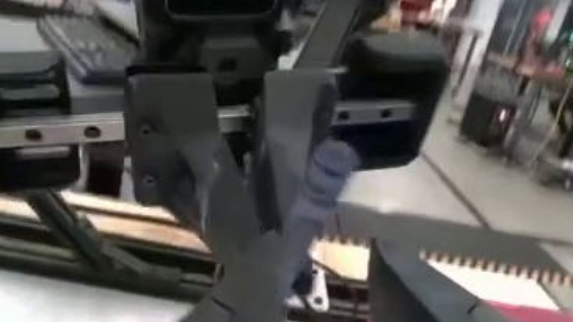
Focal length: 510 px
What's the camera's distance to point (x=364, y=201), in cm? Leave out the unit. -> 310.7
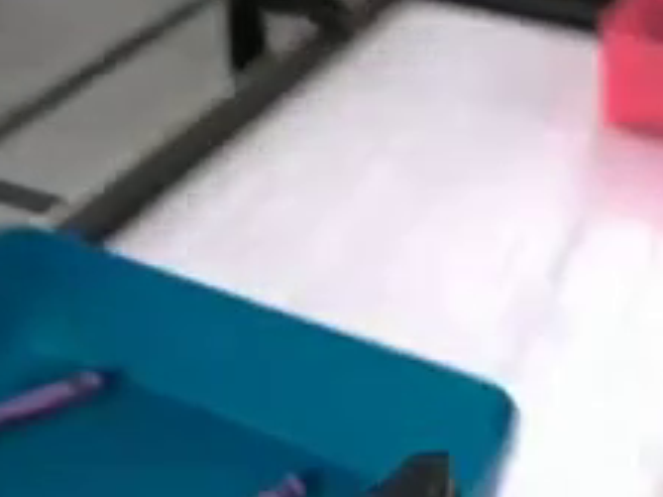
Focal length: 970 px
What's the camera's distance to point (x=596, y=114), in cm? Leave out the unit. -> 71.6
